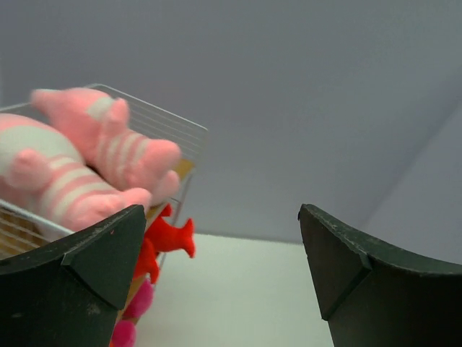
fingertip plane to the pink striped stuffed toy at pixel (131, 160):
0.122 meters
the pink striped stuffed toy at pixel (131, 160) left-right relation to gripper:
Left
